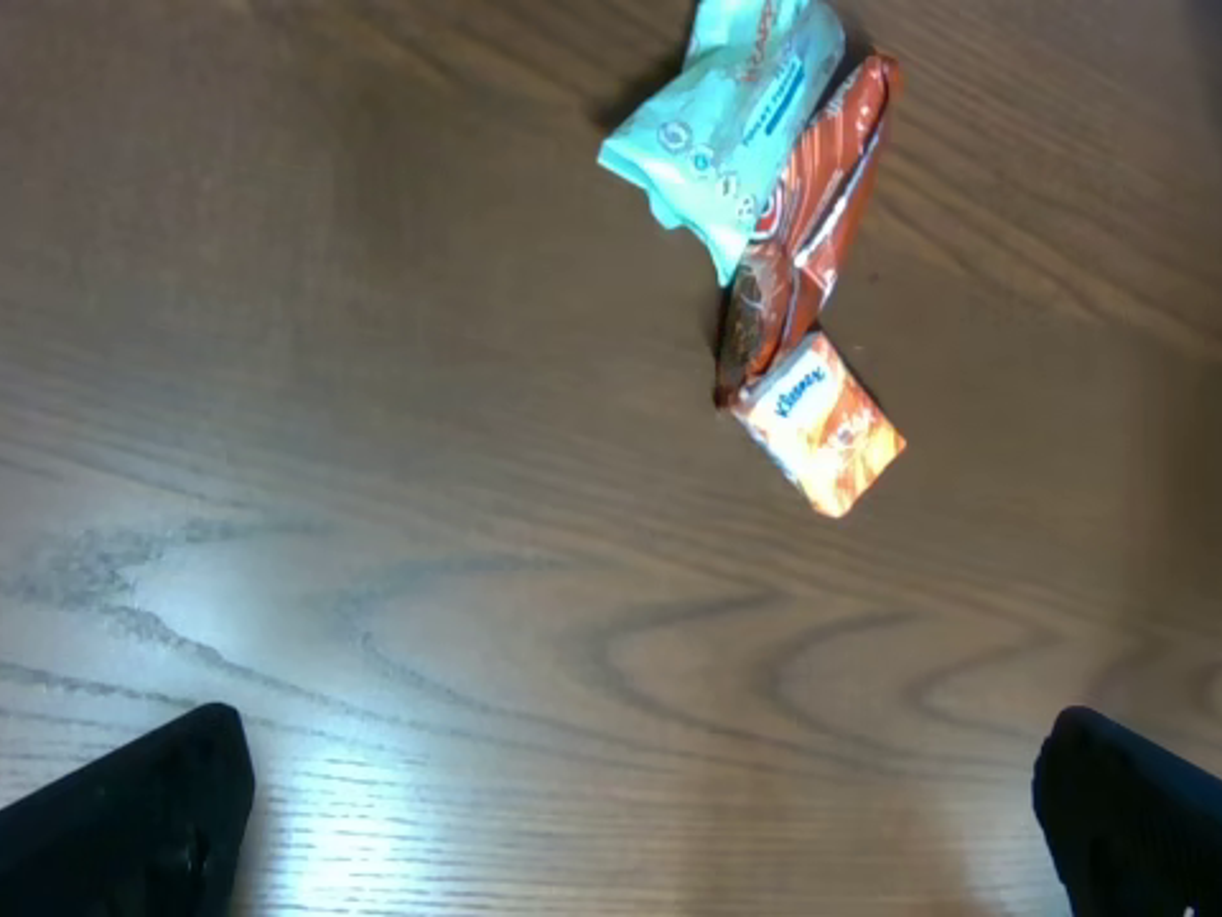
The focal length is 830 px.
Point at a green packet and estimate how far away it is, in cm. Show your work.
Position in the image: (698, 149)
Endpoints: (661, 89), (786, 152)
Size in pixels = √((786 − 661)² + (152 − 89)²) = 140 px
Physical size ≈ 5.8 cm
Depth = focal length × physical size / size in pixels = 830 × 5.8 / 140 = 34.4 cm
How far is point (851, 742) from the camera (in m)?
0.443
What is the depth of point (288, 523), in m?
0.330
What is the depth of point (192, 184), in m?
0.302
